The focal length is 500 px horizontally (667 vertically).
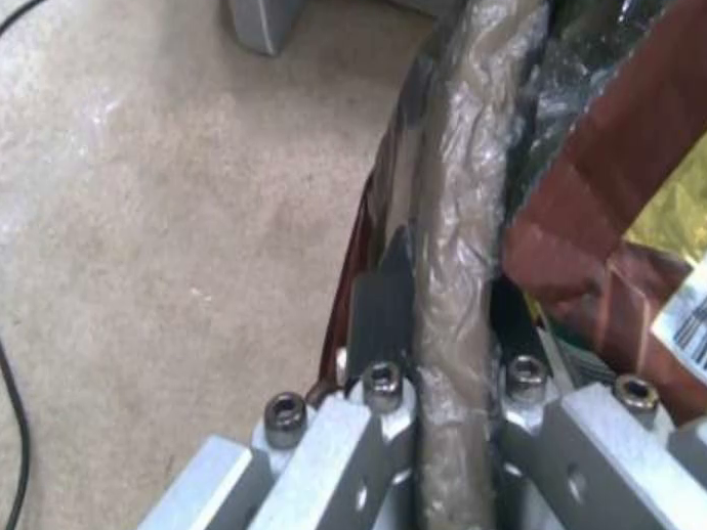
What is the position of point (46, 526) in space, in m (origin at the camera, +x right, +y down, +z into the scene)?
(-0.226, 0.145, 0.384)

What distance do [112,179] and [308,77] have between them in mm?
230

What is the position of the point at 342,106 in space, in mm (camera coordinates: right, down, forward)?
(-12, -136, 569)

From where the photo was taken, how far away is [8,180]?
52.1 centimetres

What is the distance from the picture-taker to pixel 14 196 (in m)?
0.512

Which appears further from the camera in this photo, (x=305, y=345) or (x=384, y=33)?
(x=384, y=33)

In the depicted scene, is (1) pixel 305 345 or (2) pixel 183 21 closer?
(1) pixel 305 345

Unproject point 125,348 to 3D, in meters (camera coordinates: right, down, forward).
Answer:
(-0.196, 0.054, 0.444)

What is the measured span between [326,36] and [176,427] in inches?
15.59

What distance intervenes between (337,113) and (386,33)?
0.127 metres

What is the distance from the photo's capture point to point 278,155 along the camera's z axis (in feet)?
1.764

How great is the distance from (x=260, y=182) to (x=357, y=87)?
0.150m

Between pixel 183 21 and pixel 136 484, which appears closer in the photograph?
pixel 136 484

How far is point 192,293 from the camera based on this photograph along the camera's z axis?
467mm

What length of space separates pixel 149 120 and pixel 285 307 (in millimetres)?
241

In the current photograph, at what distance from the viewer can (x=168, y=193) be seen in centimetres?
51.4

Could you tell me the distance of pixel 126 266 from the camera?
478 mm

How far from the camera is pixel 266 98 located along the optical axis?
0.574 metres

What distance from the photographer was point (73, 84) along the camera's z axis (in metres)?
0.582

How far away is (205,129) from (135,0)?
21.0 centimetres

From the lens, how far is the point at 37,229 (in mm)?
495
